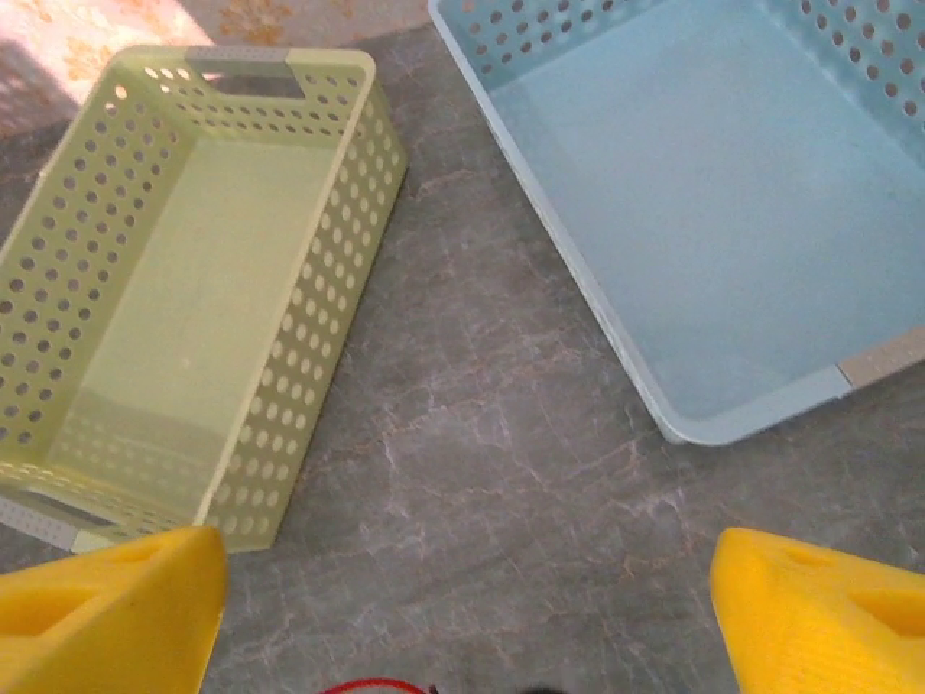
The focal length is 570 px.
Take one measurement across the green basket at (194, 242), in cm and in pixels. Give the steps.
True size ≈ 21.8 cm
Opposite edges: (14, 230), (342, 346)
Size in the image = sqrt((342 - 14)^2 + (346 - 230)^2) = 348 px
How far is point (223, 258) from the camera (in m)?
0.400
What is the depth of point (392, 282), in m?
0.364
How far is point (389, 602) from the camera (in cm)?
30.1
